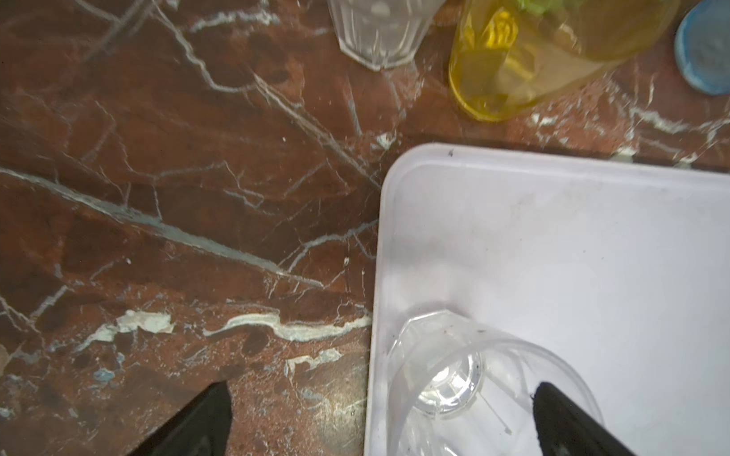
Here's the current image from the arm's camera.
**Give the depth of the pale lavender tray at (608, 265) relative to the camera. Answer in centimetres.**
20.0 cm.

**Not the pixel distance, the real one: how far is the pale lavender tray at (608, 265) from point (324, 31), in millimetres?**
247 mm.

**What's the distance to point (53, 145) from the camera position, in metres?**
0.196 m.

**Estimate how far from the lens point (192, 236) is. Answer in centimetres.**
19.7 cm.

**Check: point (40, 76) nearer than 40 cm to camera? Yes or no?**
Yes.

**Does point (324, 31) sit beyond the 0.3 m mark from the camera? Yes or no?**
No.

